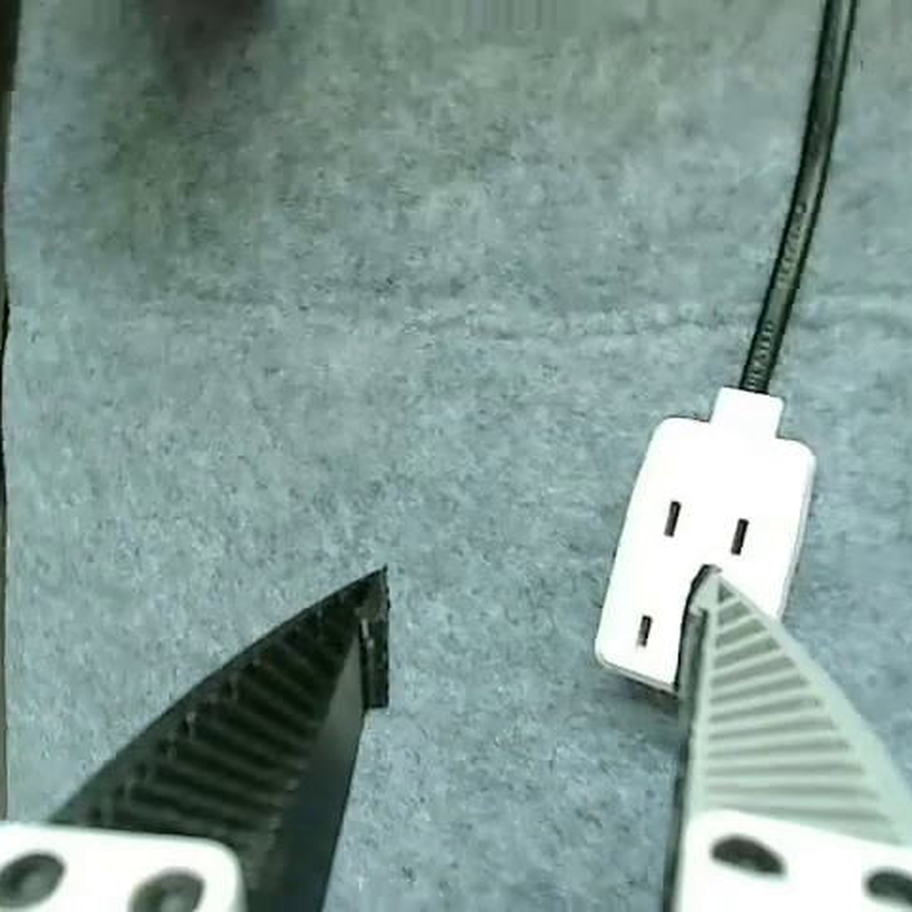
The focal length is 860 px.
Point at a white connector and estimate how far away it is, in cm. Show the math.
Pixel: (721, 498)
Edges: (625, 518), (795, 565)
Apparent size = √((795 − 625)² + (565 − 518)²) = 176 px
True size ≈ 3.1 cm
Depth = focal length × true size / apparent size = 860 × 3.1 / 176 = 15.1 cm
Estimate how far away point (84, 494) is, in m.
0.264
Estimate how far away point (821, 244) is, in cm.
16.3
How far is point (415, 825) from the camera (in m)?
0.213
